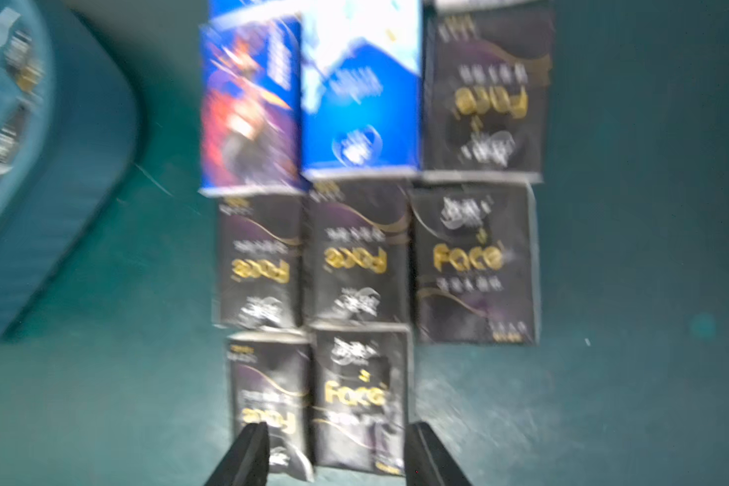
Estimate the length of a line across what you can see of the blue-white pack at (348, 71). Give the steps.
True size ≈ 5.3 cm
Edge pixels: (302, 71), (420, 72)
Size in the image = sqrt((420 - 302)^2 + (72 - 71)^2) = 118 px
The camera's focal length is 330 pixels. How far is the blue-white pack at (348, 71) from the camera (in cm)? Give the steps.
Depth = focal length * true size / size in the image = 330 * 5.3 / 118 = 14.8 cm
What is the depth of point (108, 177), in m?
0.195
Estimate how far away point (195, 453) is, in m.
0.202
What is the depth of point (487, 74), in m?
0.142
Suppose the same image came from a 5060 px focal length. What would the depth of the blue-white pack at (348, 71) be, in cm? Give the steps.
Depth = focal length * true size / size in the image = 5060 * 5.3 / 118 = 227.3 cm
